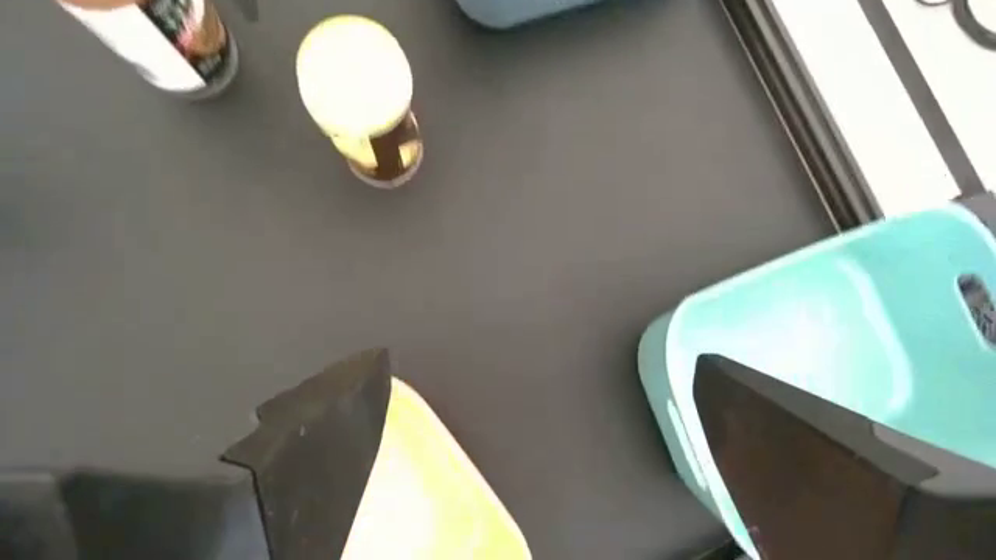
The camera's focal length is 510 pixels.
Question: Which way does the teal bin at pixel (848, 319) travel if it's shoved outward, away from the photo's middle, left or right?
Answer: right

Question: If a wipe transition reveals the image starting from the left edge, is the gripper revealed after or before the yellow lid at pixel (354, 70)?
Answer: after

